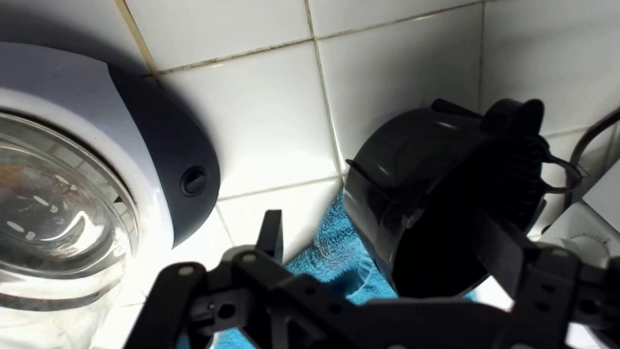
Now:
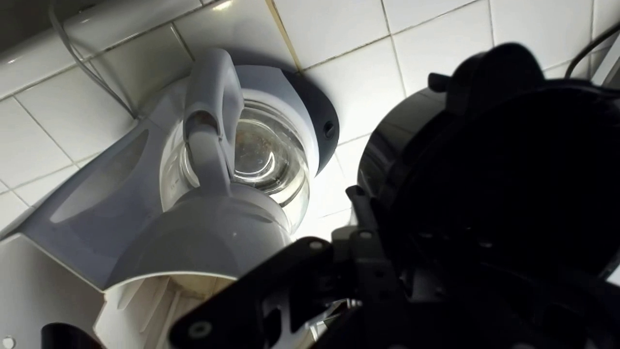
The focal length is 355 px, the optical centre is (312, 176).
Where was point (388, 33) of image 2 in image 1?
[311, 35]
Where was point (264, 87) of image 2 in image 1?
[53, 94]
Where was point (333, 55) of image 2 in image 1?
[214, 56]
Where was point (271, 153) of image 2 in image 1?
[81, 209]
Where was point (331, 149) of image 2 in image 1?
[201, 208]
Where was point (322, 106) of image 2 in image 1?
[182, 139]
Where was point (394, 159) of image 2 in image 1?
moved
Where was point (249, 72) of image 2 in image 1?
[34, 59]
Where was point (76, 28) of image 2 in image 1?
out of view
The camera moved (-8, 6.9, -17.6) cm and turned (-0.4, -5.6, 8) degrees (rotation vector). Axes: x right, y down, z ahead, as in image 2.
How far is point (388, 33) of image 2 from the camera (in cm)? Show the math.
In image 1: (311, 35)
Lens distortion: small
With the camera's turn undone = (311, 35) rotated by (0.4, 5.6, -8) degrees = (326, 31)
Parallax in x = 326 - 388 = -62 px
Pixels from centre = 326 - 312 = 14 px
Depth = (focal length * move right - pixels from centre * move ahead) / parallax = (355 * (-8) - 14 * (-17.6)) / (-62) = (-2840 - (-246.4)) / (-62) = -2593.6 / (-62) = 41.8 cm
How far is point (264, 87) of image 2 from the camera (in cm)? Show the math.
In image 1: (53, 94)
Lens distortion: small
With the camera's turn undone = (53, 94) rotated by (0.4, 5.6, -8) degrees = (94, 129)
Parallax in x = 94 - 264 = -170 px
Pixels from centre = 94 - 312 = -218 px
Depth = (focal length * move right - pixels from centre * move ahead) / parallax = (355 * (-8) - (-218) * (-17.6)) / (-170) = (-2840 - 3836.8) / (-170) = -6676.8 / (-170) = 39.3 cm
